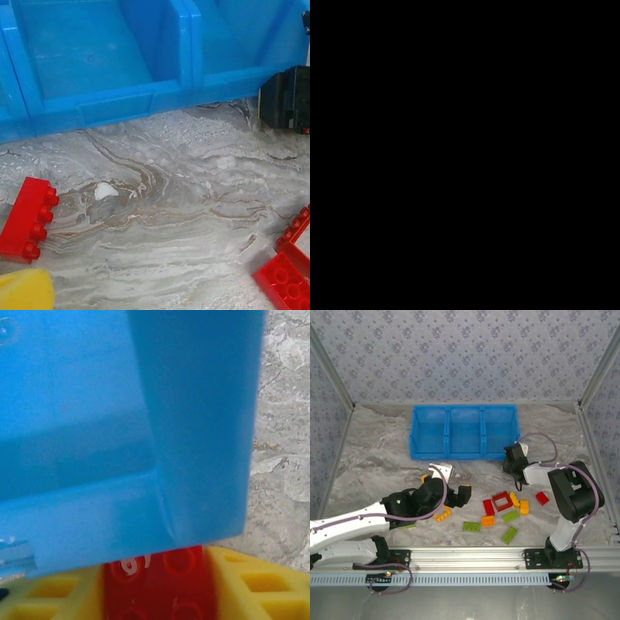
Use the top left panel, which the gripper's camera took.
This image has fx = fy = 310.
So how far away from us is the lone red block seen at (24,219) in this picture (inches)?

9.3 in.

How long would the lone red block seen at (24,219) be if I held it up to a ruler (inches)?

2.5 in.

